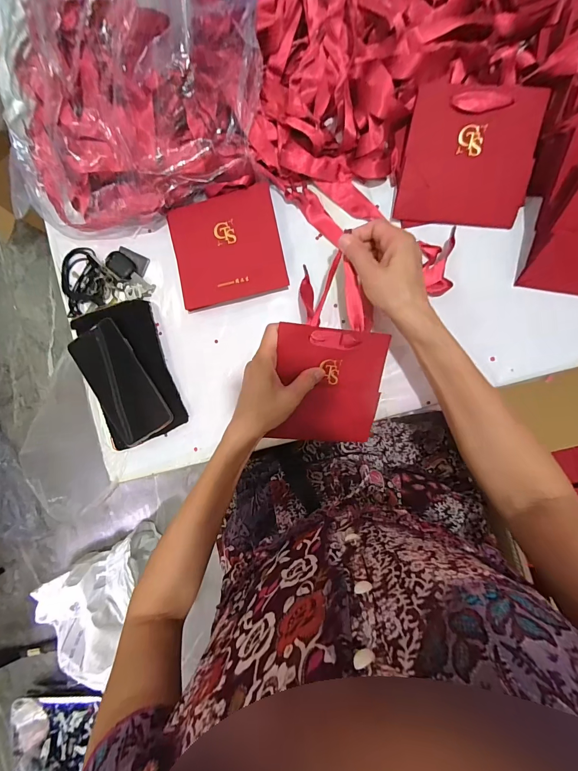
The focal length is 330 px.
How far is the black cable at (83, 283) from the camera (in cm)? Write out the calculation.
Edge pixels: (77, 247), (77, 317)
Actual size across the view ≈ 10.1 cm
Apparent size = 317 - 247 = 70 px
Depth = focal length * actual size / apparent size = 330 * 10.1 / 70 = 47.6 cm
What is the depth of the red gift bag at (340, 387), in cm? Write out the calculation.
Edge pixels: (332, 328), (320, 441)
Actual size across the view ≈ 13.4 cm
Apparent size = sqrt((332 - 320)^2 + (441 - 328)^2) = 114 px
Depth = focal length * actual size / apparent size = 330 * 13.4 / 114 = 38.8 cm
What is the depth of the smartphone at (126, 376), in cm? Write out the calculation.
Edge pixels: (93, 326), (150, 439)
Actual size across the view ≈ 17.4 cm
Apparent size = sqrt((150 - 93)^2 + (439 - 326)^2) = 127 px
Depth = focal length * actual size / apparent size = 330 * 17.4 / 127 = 45.2 cm
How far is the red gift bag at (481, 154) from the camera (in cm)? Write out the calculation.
Edge pixels: (393, 217), (548, 90)
Actual size across the view ≈ 23.7 cm
Apparent size = sqrt((548 - 393)^2 + (217 - 90)^2) = 200 px
Depth = focal length * actual size / apparent size = 330 * 23.7 / 200 = 39.1 cm
